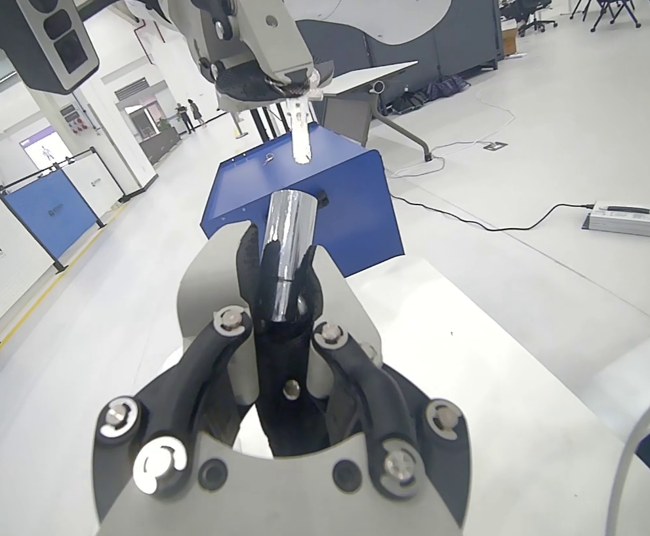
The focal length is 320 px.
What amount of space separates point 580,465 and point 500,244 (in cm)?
142.0

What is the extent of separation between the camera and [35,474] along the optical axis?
1.225 meters

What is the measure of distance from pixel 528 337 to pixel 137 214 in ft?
16.569

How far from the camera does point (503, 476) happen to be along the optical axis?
34.0 cm

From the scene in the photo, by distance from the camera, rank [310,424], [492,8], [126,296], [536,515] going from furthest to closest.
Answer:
[492,8] > [126,296] > [536,515] > [310,424]

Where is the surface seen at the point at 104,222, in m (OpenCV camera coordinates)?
(-3.711, -0.763, 4.805)

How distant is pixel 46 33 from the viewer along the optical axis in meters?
0.125

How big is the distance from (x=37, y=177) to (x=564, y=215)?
553.5cm

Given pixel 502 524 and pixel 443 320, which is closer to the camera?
pixel 502 524

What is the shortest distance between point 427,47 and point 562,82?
1624mm

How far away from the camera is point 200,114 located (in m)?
6.743

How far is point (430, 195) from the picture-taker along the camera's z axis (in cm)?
215.5

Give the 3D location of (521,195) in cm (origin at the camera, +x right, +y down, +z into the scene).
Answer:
(108.9, -40.3, 183.2)

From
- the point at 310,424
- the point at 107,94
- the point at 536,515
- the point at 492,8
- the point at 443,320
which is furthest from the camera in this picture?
the point at 107,94

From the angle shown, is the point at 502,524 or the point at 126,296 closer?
the point at 502,524

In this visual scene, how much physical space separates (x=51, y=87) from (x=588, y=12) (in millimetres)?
7711

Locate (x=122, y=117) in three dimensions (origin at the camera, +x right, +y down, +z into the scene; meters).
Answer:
(-3.823, -2.859, 5.318)

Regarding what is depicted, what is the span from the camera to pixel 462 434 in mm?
74

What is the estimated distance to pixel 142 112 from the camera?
6088 mm

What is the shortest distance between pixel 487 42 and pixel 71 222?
619.2 cm

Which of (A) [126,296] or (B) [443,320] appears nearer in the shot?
(B) [443,320]

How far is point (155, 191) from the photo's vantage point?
5.410 m

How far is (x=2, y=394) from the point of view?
178.9 centimetres
